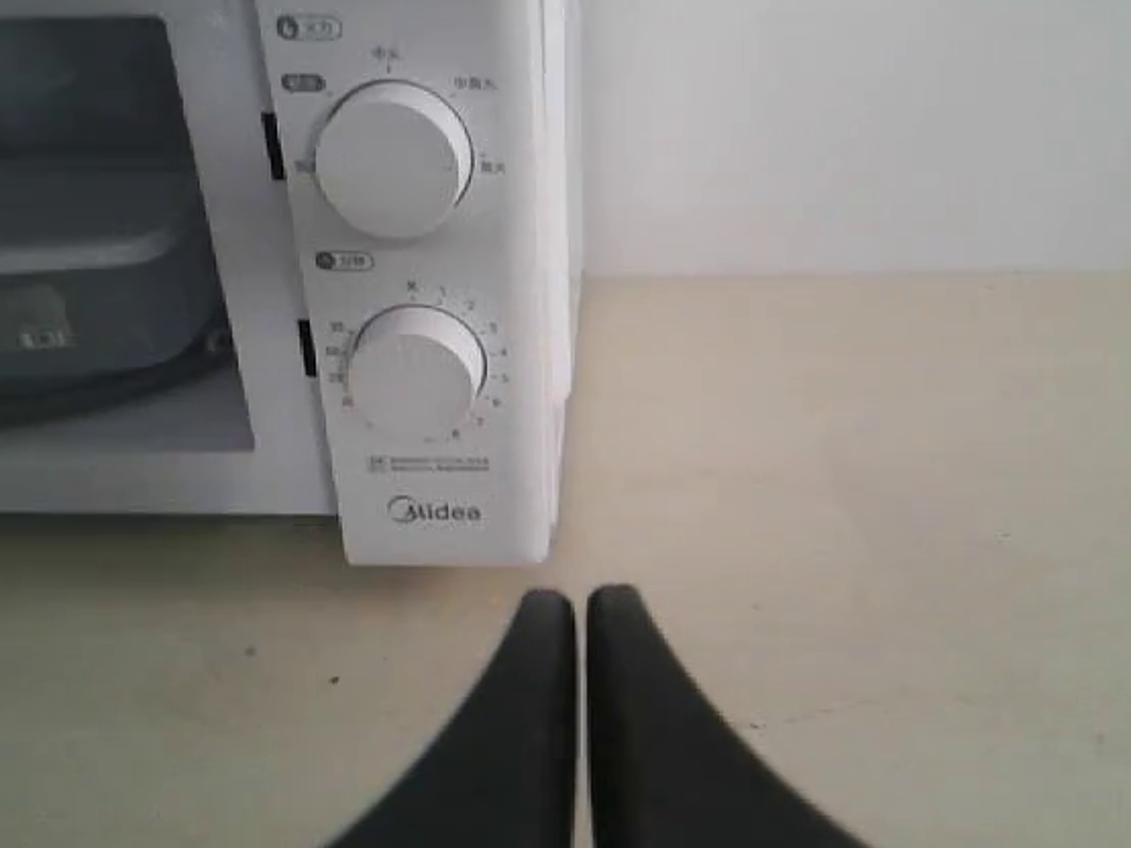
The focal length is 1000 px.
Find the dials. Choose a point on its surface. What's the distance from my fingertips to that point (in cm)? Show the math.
Where the fingertips would meet: at (596, 672), depth ~ 12.0 cm
Dials: at (394, 157), depth ~ 30.2 cm
Ahead = object depth - fingertip depth = 30.2 - 12.0 = 18.2 cm
Right of the fingertips ~ -5.8 cm
Down from the fingertips ~ -10.4 cm
Total distance = sqrt(ahead**2 + right**2 + down**2) = sqrt(18.2**2 + (-5.8)**2 + (-10.4)**2) = 21.7 cm
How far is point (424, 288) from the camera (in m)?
0.339
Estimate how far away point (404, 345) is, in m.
0.336
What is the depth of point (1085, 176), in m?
0.660
